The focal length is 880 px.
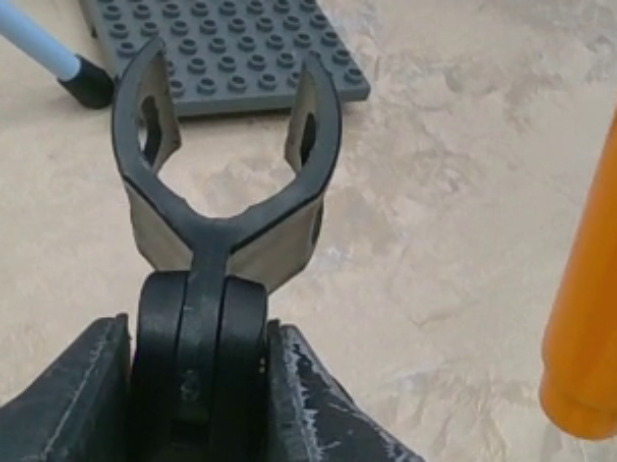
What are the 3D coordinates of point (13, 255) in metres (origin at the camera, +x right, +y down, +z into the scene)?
(-0.123, 0.010, 0.355)

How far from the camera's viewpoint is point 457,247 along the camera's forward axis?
421mm

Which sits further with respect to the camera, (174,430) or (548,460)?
(548,460)

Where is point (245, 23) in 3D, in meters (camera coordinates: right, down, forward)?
(-0.035, -0.111, 0.462)

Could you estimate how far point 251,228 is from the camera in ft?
0.445

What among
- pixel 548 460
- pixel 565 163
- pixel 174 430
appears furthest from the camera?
pixel 565 163

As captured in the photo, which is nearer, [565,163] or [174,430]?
[174,430]

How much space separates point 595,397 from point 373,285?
0.583ft

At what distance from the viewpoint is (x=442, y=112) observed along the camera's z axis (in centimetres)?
48.9

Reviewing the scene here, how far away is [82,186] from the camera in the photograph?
1.273ft

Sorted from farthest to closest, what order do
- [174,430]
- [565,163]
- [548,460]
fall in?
[565,163], [548,460], [174,430]

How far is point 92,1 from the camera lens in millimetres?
450

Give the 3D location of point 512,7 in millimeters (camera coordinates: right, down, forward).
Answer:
(132, -148, 582)

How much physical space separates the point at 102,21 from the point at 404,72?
17.3 centimetres

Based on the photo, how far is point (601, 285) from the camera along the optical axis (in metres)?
0.196

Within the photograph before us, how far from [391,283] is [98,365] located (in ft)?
0.939

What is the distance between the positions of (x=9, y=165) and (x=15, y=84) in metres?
0.057

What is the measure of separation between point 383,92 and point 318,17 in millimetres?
55

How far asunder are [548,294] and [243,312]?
0.310 m

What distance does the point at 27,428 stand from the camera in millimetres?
95

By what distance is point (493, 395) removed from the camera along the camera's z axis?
1.209ft

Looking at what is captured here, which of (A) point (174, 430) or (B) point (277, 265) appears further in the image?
(B) point (277, 265)

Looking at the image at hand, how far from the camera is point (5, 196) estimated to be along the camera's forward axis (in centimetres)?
37.4
